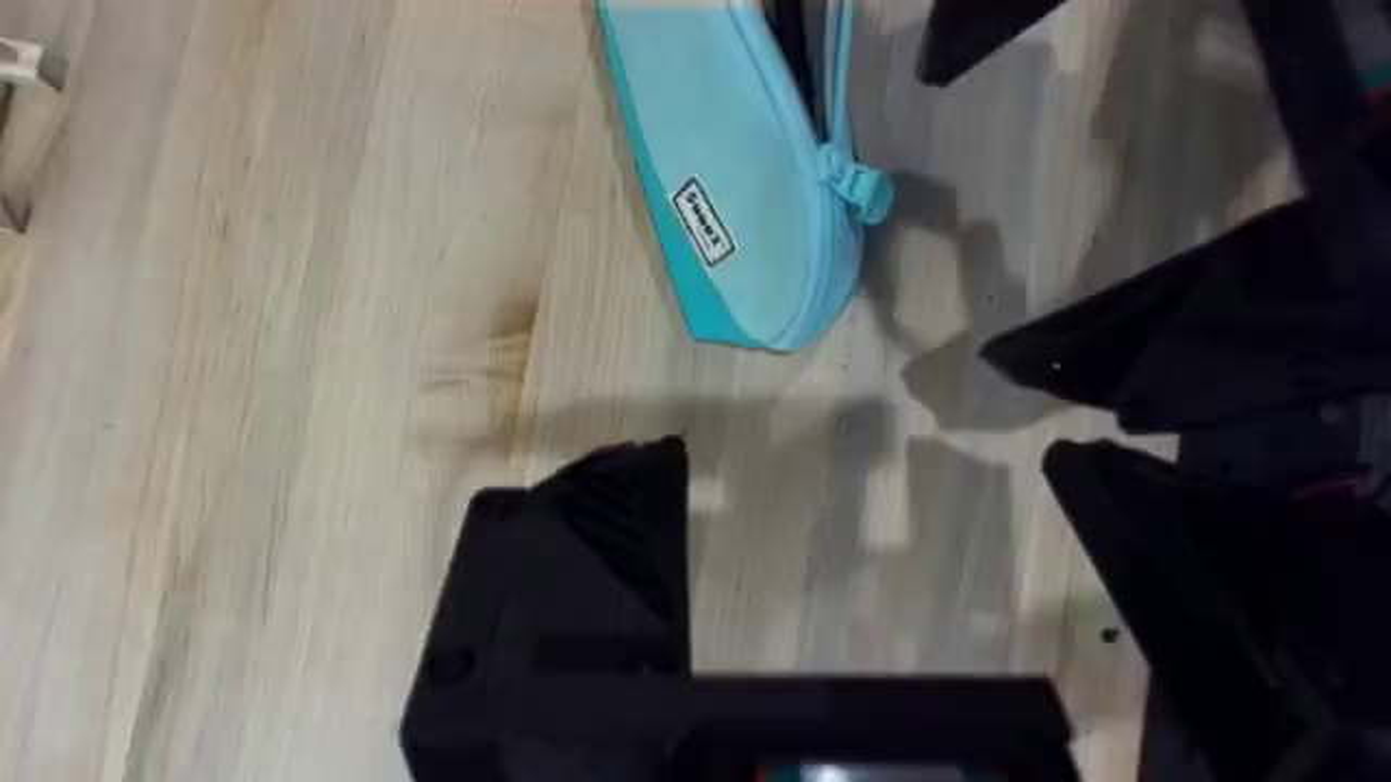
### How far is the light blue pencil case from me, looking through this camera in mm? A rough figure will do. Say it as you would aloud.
two hundred eighty-two millimetres

